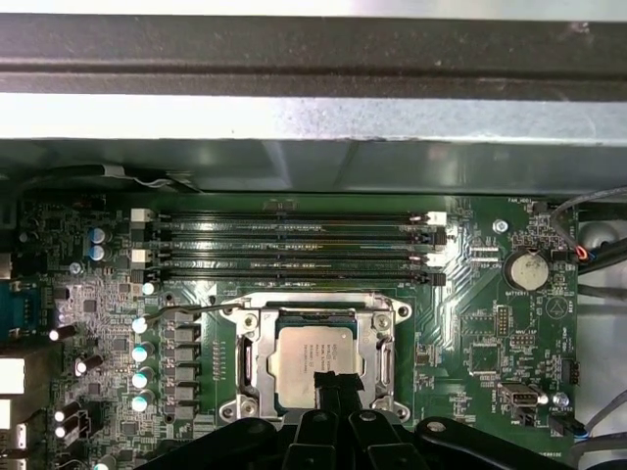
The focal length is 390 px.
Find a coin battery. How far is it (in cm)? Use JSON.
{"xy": [529, 269], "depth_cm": 20.3}
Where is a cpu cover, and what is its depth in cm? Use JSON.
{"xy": [253, 353], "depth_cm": 20.2}
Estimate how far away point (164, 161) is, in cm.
15.6
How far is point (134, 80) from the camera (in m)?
0.059
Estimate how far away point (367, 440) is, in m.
0.101
